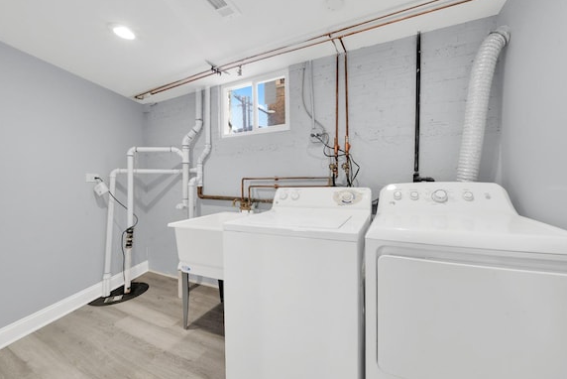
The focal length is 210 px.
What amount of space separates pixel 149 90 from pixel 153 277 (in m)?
2.40

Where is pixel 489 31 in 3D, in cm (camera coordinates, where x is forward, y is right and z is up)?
(144, 146, 112)

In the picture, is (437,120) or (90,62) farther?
(90,62)

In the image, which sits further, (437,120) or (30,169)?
(30,169)

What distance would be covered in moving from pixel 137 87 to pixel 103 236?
1.81 metres

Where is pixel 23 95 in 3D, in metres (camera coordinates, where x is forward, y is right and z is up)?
(1.91, -2.25, 0.82)

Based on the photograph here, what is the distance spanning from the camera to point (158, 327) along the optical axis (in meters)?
1.86

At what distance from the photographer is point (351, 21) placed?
153 cm

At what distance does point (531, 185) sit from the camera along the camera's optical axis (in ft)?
3.51

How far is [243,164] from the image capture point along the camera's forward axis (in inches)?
93.2

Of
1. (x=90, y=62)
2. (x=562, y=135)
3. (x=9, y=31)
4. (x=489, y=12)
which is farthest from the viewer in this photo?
(x=90, y=62)

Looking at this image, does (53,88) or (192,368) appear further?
(53,88)

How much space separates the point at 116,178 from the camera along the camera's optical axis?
105 inches

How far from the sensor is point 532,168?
3.48 feet

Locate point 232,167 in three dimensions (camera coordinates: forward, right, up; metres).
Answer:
(2.44, -0.58, 0.26)

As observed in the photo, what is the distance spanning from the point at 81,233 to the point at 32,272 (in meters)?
0.47

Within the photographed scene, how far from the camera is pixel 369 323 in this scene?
0.88 meters

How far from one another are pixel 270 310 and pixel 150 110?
10.3ft

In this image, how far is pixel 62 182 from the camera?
2.18 meters

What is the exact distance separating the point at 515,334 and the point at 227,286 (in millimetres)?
1205

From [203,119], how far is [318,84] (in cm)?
145

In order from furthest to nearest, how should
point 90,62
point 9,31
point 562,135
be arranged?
point 90,62, point 9,31, point 562,135

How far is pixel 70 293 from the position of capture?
221 centimetres
